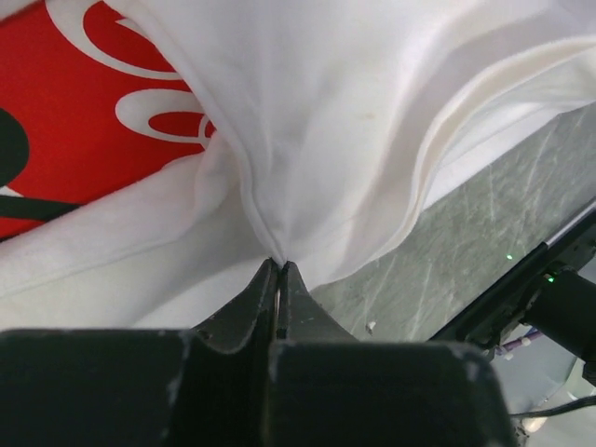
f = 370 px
The z-distance from the camera to the point at x=576, y=128 is 261 mm.
A string stretched from the point at x=389, y=116 to the point at x=378, y=35 would measure 33 mm.
The actual distance between the point at x=94, y=255 and the point at x=576, y=128 is close to 315 mm.
The camera's distance to the point at x=269, y=161 comes out to 134 mm.
The depth of the point at x=248, y=123 is 124 mm.
The z-distance from the camera to the point at x=227, y=143 is 126 mm.
